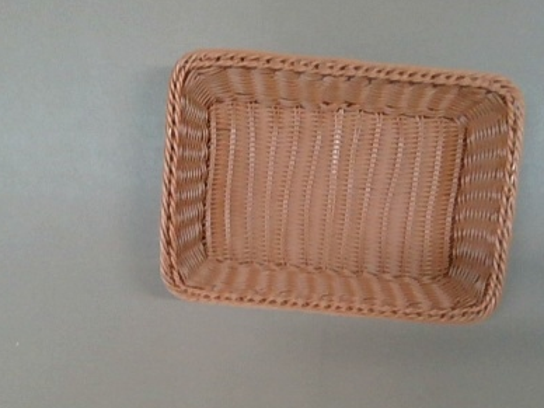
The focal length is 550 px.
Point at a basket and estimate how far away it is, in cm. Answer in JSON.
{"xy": [344, 187], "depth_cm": 59.0}
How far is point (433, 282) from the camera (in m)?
0.597
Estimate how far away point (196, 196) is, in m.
0.577
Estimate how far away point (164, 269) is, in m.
0.544
